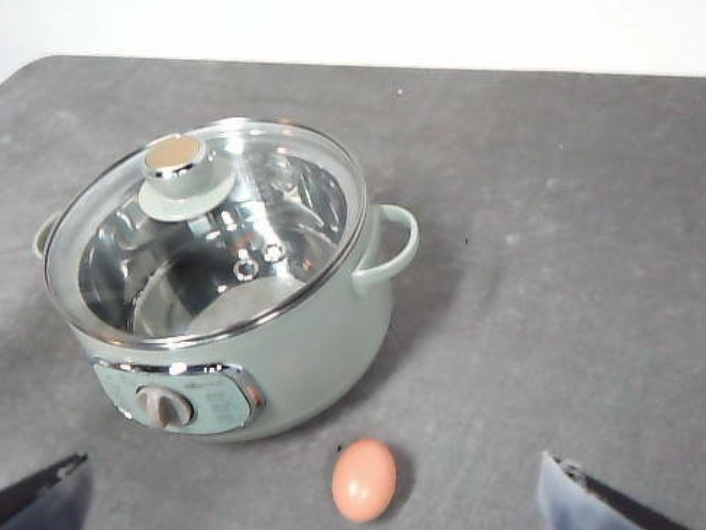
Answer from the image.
Compared with panning left, does panning the camera right carry more or less chance of the lid blocking the middle of the view?
Answer: less
With scissors working up from the picture's bottom, which of the lid or the brown egg at 366,469 do they reach first?
Answer: the brown egg
Should an alarm that triggers when the lid is right of the gripper in the camera view stay silent?
Answer: yes
